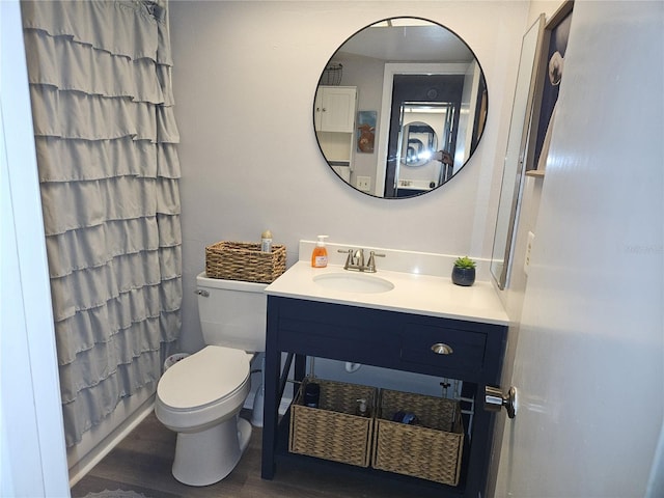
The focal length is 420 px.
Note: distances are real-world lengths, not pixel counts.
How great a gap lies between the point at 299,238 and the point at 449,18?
3.95 feet

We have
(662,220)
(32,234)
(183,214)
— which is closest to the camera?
(662,220)

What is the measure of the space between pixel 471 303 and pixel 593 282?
3.81ft

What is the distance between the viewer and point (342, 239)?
2102mm

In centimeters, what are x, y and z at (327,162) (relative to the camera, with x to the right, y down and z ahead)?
(-2, -42, 204)

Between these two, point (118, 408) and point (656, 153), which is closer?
point (656, 153)

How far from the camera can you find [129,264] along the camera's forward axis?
1.92 m

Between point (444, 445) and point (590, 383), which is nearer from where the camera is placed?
point (590, 383)

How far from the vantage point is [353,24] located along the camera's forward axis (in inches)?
74.5

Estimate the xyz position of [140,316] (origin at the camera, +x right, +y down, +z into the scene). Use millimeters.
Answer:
(-917, 326, 2014)

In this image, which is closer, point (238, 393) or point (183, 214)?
point (238, 393)

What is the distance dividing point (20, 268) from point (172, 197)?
1785 mm

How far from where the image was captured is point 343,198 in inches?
81.0

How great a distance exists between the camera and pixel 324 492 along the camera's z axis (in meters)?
1.83

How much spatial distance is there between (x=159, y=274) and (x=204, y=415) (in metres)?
0.78

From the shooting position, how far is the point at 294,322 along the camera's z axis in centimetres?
168

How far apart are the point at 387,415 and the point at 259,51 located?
183 cm

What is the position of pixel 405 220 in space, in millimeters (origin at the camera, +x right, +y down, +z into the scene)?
(351, -137, 2014)

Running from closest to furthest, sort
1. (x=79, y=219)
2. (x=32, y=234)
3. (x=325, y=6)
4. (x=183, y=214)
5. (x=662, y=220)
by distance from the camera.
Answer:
(x=662, y=220) < (x=32, y=234) < (x=79, y=219) < (x=325, y=6) < (x=183, y=214)

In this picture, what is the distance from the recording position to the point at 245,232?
7.23ft

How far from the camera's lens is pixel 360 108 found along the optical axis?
197cm

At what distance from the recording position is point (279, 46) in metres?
1.98

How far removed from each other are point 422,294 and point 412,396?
1.77 feet
